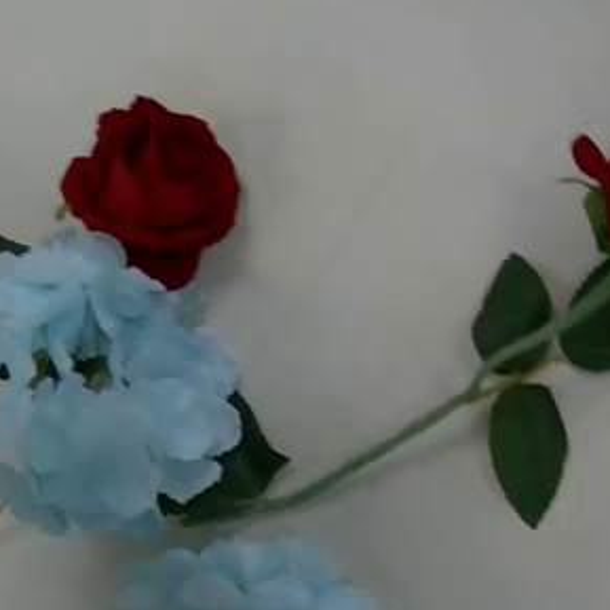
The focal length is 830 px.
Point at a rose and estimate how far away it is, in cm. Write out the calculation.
Pixel: (161, 186)
Endpoints: (98, 138), (222, 236)
Size in the image = sqrt((222 - 98)^2 + (236 - 138)^2) = 158 px
Actual size: about 8.0 cm
Distance = focal length * actual size / size in the image = 830 * 8.0 / 158 = 42.0 cm
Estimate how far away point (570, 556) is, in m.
0.333
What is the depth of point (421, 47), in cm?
40.9
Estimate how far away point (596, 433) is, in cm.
33.6
